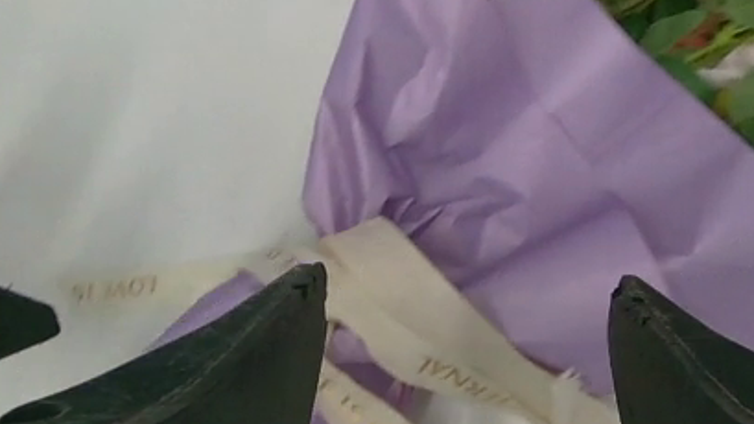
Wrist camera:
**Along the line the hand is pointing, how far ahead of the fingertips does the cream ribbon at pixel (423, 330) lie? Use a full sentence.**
In the pointing direction, the distance still to close between the jaws and the cream ribbon at pixel (423, 330) is 6.6cm.

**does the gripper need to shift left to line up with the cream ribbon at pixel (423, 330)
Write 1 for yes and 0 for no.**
1

